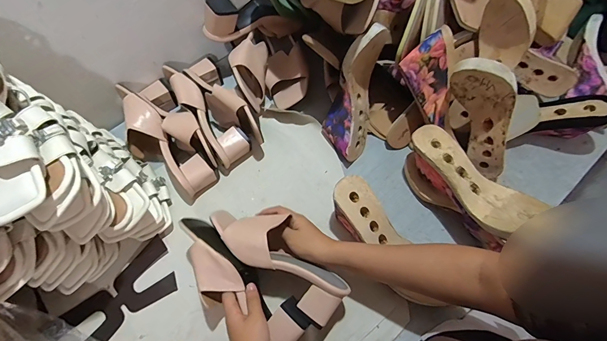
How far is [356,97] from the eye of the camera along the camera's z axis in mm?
586

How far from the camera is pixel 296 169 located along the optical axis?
610mm

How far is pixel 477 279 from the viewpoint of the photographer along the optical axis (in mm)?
366

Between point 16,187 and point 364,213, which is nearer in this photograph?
point 16,187

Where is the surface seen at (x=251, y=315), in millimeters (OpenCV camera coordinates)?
(-69, 191, 429)

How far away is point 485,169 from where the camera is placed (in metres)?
0.59

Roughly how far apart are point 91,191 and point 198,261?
6.43 inches

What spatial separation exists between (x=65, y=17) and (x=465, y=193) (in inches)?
25.46

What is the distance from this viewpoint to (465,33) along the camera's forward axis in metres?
0.57

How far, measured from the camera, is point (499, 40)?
534mm

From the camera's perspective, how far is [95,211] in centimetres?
44.9

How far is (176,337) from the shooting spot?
500mm

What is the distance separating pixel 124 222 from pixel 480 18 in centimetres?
64.7

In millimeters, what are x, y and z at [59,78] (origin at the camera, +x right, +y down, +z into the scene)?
(-389, -146, 518)

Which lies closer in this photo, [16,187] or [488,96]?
[16,187]

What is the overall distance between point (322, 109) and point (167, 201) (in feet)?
1.11

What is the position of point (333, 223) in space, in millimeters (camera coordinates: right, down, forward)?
(52, 92, 565)

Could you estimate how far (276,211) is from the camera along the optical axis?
0.51 meters

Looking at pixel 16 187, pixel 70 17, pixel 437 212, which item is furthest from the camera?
pixel 437 212

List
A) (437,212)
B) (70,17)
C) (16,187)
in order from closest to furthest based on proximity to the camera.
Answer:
(16,187) < (70,17) < (437,212)

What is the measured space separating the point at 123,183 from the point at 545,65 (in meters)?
0.72

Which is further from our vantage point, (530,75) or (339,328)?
(530,75)

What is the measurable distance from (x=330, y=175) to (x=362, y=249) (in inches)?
7.66
